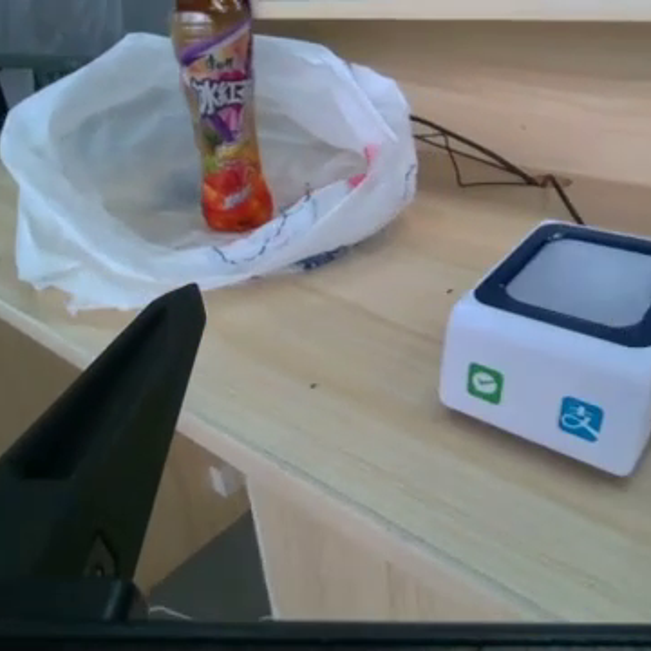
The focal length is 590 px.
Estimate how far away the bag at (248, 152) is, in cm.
47.3
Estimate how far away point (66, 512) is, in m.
0.069
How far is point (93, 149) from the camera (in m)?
0.524
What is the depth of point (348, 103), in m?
0.567
